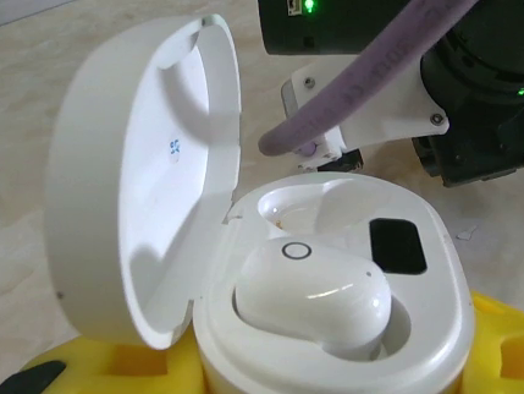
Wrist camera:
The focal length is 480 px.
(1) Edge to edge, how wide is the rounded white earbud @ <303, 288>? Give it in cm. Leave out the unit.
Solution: 1.3
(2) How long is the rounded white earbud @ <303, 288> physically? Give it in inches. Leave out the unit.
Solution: 0.8
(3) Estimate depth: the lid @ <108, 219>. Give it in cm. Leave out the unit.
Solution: 4.5
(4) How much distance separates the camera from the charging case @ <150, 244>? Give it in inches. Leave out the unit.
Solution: 2.8
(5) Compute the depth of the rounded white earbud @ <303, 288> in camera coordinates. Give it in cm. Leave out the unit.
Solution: 6.2
